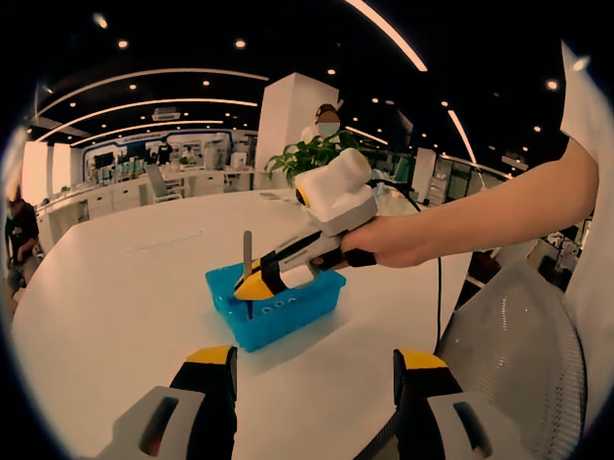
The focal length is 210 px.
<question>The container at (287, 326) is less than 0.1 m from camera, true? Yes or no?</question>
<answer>No.</answer>
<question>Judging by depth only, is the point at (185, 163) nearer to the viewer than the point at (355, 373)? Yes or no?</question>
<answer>No.</answer>
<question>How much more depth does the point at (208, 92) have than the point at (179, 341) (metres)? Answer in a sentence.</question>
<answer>The additional distance from the camera to the point at (208, 92), beyond the point at (179, 341), is 3.159 m.</answer>
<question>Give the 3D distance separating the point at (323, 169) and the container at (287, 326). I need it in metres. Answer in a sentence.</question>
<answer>A straight line from the point at (323, 169) to the container at (287, 326) would be 0.186 m long.</answer>
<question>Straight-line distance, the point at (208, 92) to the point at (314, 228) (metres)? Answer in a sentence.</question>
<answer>The distance from the point at (208, 92) to the point at (314, 228) is 4.870 m.</answer>
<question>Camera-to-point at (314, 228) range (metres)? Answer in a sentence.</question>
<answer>Seen from the camera, the point at (314, 228) lies at a depth of 0.250 m.</answer>
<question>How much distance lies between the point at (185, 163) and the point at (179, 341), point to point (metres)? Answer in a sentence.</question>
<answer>The point at (179, 341) lies at a distance from the point at (185, 163) of about 5.206 m.</answer>
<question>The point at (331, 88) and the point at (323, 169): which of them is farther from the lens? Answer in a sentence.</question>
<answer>Seen from the camera, of the point at (331, 88) and the point at (323, 169) the further one is the point at (331, 88).</answer>
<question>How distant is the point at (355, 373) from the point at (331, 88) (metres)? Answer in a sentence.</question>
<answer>Measured point to point, the point at (331, 88) and the point at (355, 373) are 3.738 m apart.</answer>
